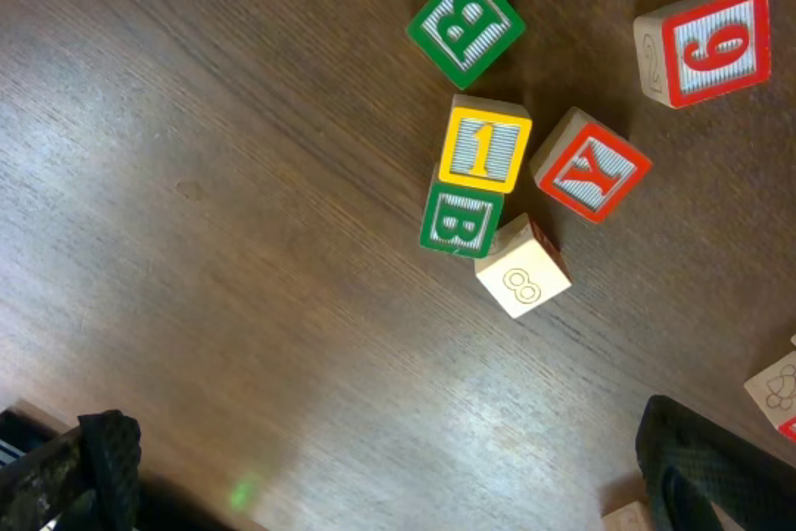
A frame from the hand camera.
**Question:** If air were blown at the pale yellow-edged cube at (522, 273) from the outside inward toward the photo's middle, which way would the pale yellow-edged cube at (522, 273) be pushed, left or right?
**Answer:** left

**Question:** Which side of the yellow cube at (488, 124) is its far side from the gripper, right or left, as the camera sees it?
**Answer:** right

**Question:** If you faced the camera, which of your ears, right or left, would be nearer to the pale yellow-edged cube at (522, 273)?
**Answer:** left

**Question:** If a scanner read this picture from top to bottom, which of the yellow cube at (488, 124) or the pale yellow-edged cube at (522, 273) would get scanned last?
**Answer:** the pale yellow-edged cube

